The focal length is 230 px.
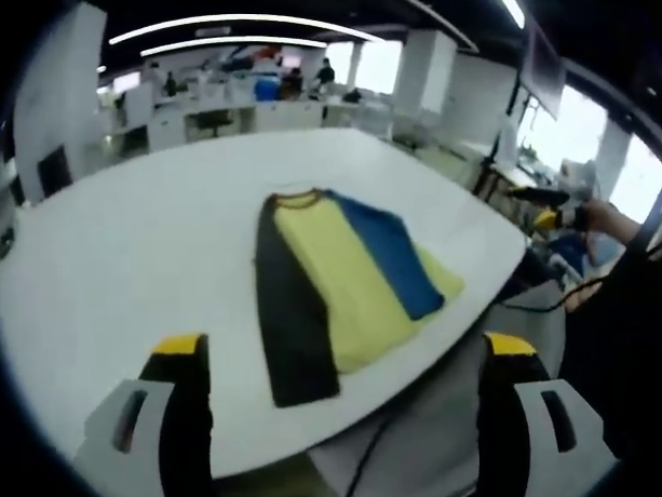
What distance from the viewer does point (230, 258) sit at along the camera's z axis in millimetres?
402

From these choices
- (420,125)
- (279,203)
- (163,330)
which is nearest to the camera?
(163,330)

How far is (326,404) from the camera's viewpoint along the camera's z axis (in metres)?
0.242

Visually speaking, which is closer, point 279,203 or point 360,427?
point 360,427

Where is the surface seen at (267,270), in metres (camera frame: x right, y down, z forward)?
(-0.108, 0.038, 0.380)

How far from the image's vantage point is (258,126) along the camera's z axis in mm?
2095

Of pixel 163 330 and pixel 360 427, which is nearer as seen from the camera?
pixel 360 427

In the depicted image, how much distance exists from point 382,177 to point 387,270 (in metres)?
0.452

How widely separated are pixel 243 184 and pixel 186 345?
1.988 feet

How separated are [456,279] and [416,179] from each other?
49.7 cm

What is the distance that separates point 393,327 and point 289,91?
8.541 feet

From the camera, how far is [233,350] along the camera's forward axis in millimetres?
278

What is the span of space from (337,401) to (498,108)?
5.401 m

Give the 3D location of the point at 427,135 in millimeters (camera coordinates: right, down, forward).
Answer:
(1413, -1672, 2901)

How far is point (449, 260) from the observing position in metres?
0.477

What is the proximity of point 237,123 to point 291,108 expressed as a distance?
4.144 feet

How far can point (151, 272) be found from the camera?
0.339 metres

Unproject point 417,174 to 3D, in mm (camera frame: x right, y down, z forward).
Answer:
(350, -301, 855)

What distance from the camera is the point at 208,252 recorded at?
405 mm

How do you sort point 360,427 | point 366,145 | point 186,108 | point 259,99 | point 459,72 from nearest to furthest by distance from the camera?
point 360,427 → point 366,145 → point 186,108 → point 259,99 → point 459,72

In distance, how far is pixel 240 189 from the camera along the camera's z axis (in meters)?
0.586

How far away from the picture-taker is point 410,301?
0.378 meters

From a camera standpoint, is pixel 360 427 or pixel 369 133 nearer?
pixel 360 427
